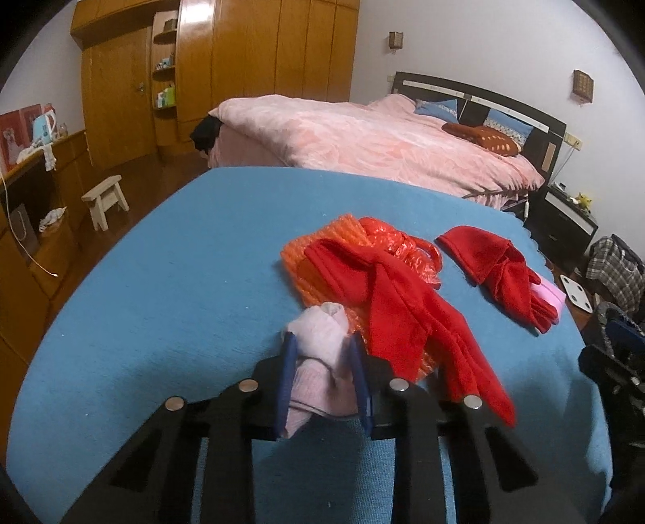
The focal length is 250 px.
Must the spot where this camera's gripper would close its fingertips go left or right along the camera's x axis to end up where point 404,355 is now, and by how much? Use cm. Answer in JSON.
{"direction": "right", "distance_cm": 4.9}

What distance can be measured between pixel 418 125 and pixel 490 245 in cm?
133.6

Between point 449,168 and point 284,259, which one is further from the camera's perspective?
point 449,168

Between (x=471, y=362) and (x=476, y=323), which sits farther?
(x=476, y=323)

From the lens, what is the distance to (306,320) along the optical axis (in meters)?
0.131

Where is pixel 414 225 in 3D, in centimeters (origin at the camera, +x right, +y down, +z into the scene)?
(11.2, -6.1, 28.5)

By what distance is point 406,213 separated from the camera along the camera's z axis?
0.309 m

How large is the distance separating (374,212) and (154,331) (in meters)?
0.271

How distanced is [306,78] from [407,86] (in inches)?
49.51

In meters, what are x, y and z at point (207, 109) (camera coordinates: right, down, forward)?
(-1.277, -1.832, 2.057)

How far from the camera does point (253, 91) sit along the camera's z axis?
7.200 feet

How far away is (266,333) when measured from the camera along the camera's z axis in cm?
16.2

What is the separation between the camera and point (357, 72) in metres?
2.510

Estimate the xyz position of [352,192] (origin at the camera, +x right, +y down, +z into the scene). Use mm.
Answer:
(44, -119, 341)

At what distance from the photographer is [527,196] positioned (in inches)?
45.01

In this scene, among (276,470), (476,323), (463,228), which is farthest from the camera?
(463,228)

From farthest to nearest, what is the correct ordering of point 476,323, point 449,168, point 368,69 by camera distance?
point 368,69, point 449,168, point 476,323

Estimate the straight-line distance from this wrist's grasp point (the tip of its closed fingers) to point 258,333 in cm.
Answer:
5.3

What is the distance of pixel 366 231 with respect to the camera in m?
0.200

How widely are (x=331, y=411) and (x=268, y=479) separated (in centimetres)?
5.4

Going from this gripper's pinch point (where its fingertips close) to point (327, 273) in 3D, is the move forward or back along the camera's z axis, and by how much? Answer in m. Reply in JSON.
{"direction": "forward", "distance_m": 0.027}

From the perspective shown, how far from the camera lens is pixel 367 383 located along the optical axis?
82 mm

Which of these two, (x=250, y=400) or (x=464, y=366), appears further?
(x=464, y=366)

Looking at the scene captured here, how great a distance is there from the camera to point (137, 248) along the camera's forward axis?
0.712 ft

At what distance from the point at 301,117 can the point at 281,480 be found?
691mm

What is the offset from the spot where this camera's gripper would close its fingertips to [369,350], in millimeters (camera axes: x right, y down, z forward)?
(28, 10, 11)

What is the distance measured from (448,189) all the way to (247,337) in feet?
2.253
